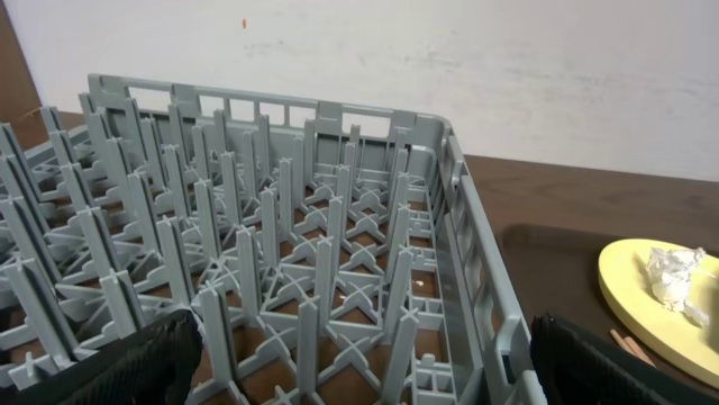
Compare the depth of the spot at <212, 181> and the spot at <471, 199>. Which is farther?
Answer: The spot at <212, 181>
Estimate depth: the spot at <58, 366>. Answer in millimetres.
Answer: 227 millimetres
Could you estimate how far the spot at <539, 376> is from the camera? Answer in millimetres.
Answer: 92 millimetres
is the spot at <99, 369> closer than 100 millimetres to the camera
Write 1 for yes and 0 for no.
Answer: 1
